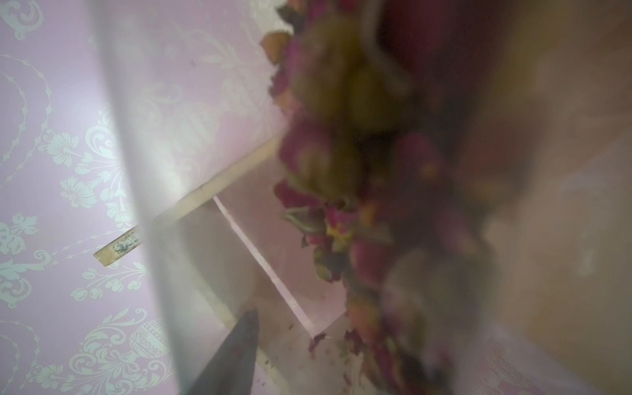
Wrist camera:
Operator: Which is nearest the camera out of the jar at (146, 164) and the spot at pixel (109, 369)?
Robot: the jar at (146, 164)
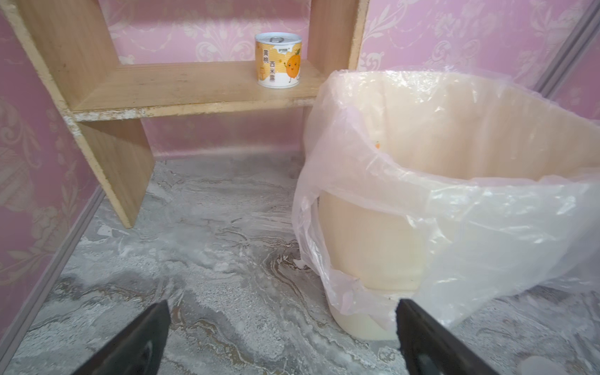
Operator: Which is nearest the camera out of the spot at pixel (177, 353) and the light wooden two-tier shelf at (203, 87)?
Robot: the spot at pixel (177, 353)
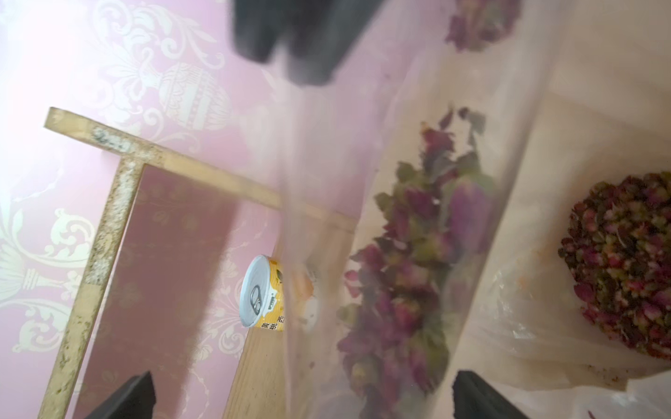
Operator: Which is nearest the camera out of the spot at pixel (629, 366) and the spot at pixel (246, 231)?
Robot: the spot at pixel (629, 366)
